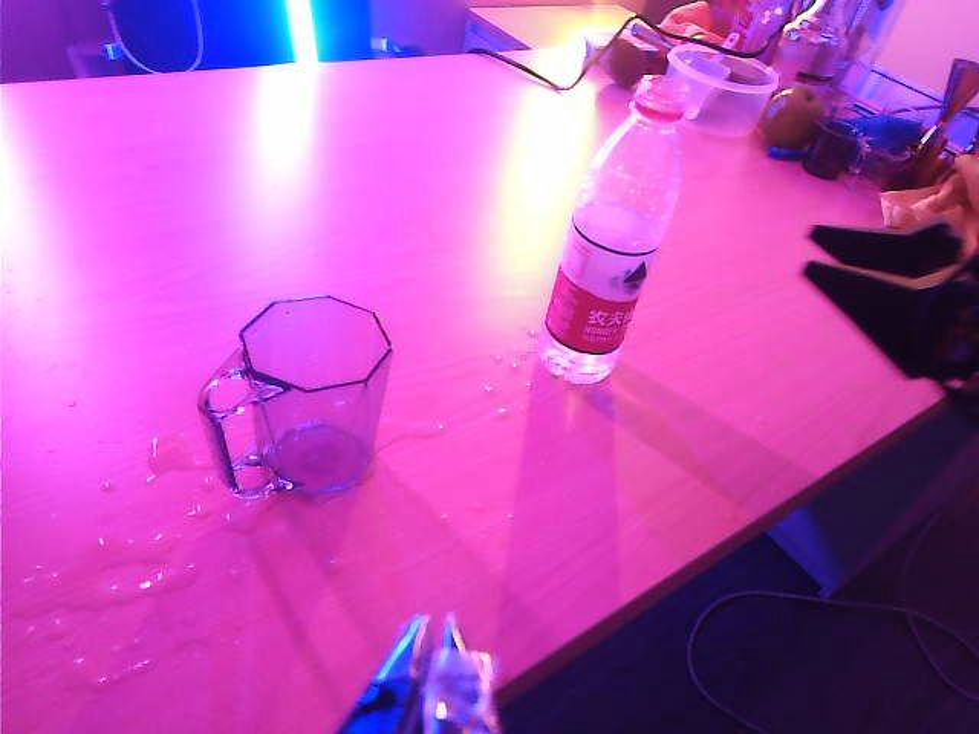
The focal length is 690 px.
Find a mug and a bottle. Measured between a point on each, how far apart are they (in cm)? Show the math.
Mug: at (291, 405), depth ≈ 36.7 cm
Bottle: at (627, 198), depth ≈ 45.9 cm
Gap in the image plane ≈ 23.5 cm
Depth gap = 45.9 - 36.7 = 9.2 cm
Total distance = sqrt(gap in the image plane^2 + depth gap^2) = sqrt(23.5^2 + 9.2^2) = 25.2 cm
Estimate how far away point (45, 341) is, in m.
0.492
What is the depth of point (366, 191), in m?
0.722
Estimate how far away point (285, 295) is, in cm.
57.4
